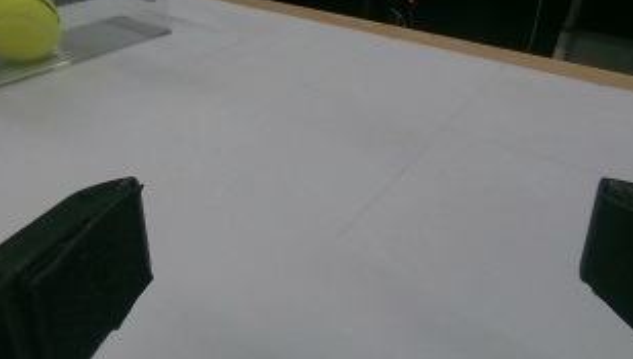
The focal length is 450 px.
From the camera, how far is the spot at pixel (218, 292) in centimetres? Answer: 19.1 cm.
Report the depth value at the spot at pixel (605, 52). Use centimetres. Answer: I'd say 136.9 cm.
Is the spot at pixel (72, 9) in front of the spot at pixel (111, 193), as seen from the camera? Return a boolean. Answer: False
camera distance: the spot at pixel (218, 148) less than the spot at pixel (271, 15)? Return a boolean. Answer: True
Camera-to-spot at pixel (568, 183) range in centimetres? Answer: The spot at pixel (568, 183) sits about 25.5 cm away.
